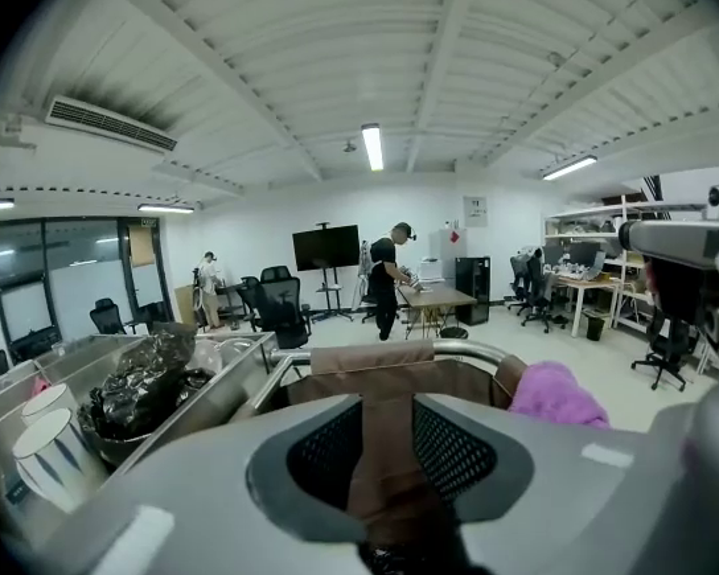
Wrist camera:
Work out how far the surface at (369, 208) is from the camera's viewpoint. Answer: About 3.550 m
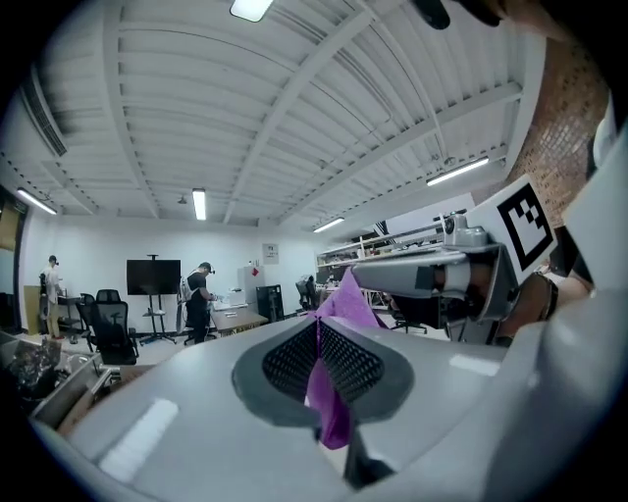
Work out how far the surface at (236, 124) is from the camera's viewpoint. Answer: About 1.520 m
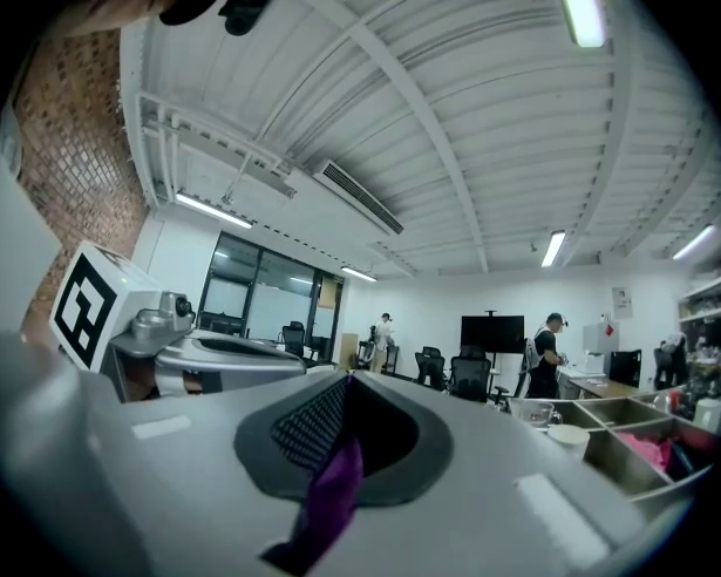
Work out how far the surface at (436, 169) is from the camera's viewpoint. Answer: About 1.817 m
